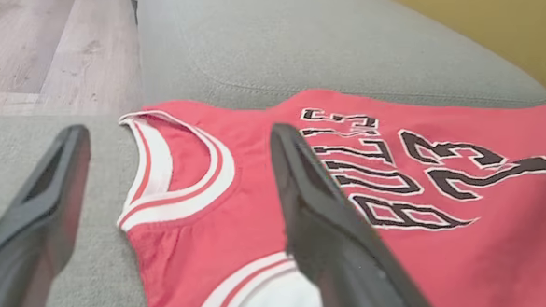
3D distance between the surface at 175,110 and the surface at 412,31	52.0 cm
shallower of the surface at 121,265 and the surface at 444,198	the surface at 121,265
the surface at 412,31 camera range	77.7 cm
viewer distance to the surface at 77,8	172.1 cm
the surface at 56,6 to the surface at 444,198 dist	180.5 cm
sensor-to-surface at 175,110 distance	38.9 cm
